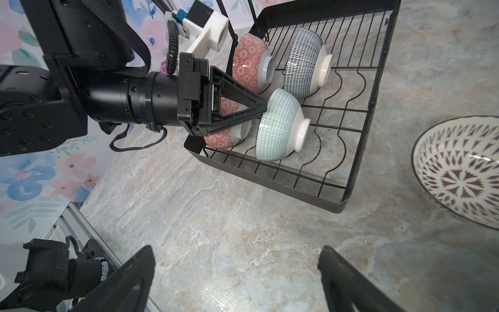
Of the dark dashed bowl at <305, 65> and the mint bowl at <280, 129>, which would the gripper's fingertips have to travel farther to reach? the dark dashed bowl
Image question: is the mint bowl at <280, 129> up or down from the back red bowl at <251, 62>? down
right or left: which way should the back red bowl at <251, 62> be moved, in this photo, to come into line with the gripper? left
